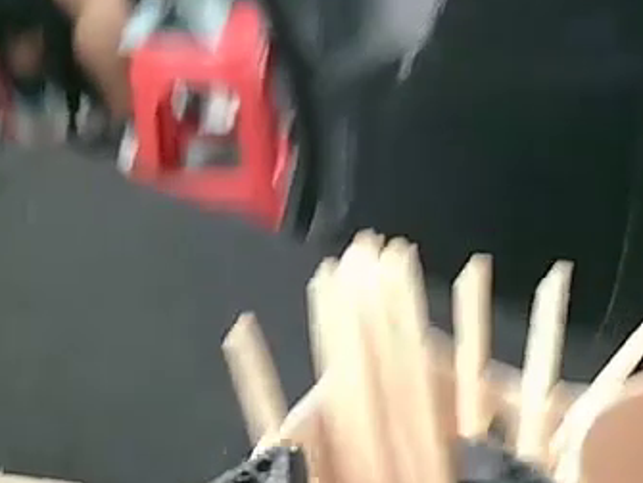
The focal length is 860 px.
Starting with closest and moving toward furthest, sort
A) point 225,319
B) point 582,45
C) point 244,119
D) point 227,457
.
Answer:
point 227,457 → point 225,319 → point 582,45 → point 244,119

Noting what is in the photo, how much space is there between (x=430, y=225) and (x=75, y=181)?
0.344 metres

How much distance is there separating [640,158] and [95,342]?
1.413ft

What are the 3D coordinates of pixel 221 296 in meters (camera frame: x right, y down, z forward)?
(-0.055, 0.030, 0.483)

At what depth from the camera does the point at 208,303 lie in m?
0.478

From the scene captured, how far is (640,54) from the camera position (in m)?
0.616

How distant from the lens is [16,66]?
1.834 meters

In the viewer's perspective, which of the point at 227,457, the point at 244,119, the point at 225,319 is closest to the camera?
the point at 227,457

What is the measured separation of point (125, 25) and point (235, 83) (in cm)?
32.6

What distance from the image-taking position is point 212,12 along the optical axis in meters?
1.820

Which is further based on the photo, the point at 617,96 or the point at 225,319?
the point at 617,96

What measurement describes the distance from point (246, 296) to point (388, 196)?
39.0cm

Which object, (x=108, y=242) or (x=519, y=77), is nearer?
(x=108, y=242)

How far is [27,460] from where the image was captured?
0.380m

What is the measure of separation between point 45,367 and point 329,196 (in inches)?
20.70

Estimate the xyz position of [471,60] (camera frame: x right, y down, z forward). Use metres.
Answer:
(0.120, -0.145, 0.701)

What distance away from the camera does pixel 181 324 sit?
46.1 centimetres

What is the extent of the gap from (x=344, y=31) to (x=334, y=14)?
1.7 cm

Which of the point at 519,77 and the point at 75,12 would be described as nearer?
the point at 519,77

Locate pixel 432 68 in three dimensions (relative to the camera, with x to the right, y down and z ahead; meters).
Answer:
(0.093, -0.144, 0.733)

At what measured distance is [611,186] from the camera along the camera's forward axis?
27.02 inches

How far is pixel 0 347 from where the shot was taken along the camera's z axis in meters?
0.456

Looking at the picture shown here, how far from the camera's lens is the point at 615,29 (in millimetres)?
613
